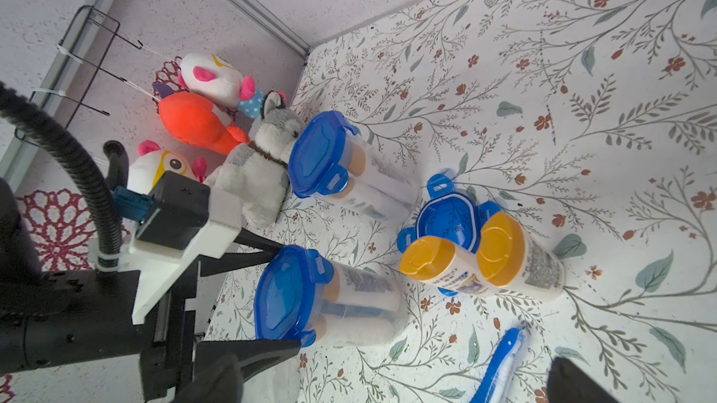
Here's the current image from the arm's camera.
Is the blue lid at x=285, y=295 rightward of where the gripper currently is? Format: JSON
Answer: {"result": false}
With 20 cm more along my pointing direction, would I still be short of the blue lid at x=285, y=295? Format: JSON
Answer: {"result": false}
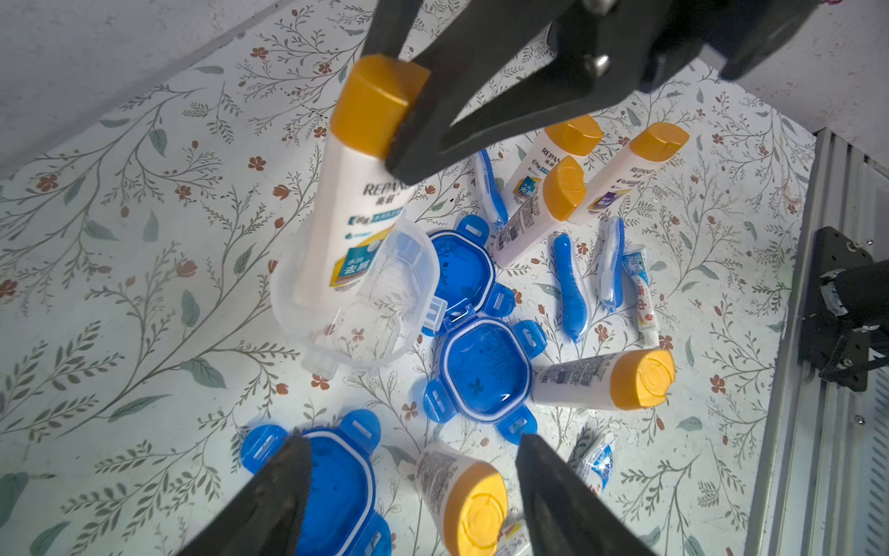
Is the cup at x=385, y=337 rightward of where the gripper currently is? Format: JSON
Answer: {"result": false}
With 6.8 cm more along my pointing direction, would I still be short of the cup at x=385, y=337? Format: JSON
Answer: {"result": true}
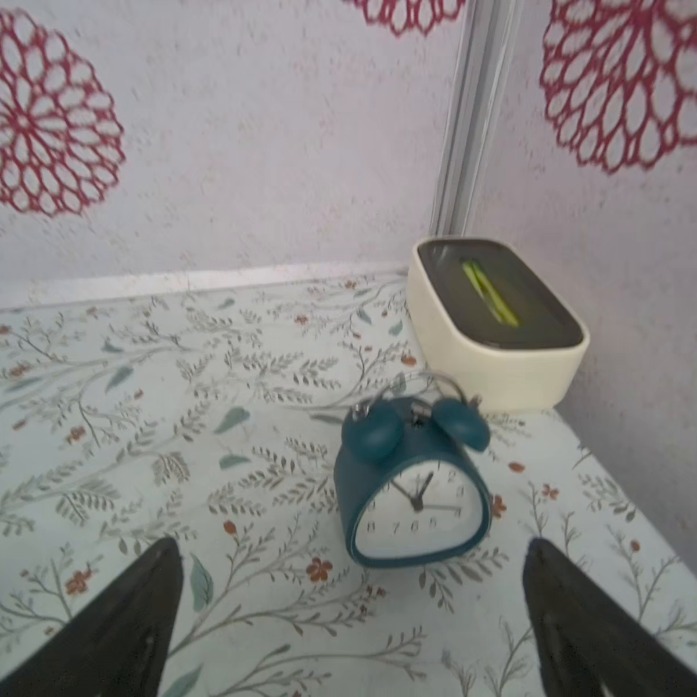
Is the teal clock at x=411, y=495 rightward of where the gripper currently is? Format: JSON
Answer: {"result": true}
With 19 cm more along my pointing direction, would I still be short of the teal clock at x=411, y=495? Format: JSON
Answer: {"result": false}
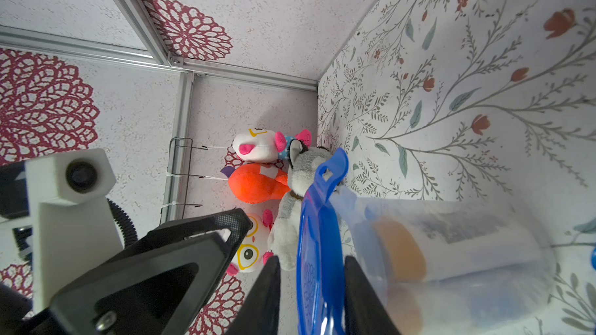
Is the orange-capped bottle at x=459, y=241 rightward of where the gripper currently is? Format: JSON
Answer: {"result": true}
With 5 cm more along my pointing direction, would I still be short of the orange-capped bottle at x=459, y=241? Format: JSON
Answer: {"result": false}
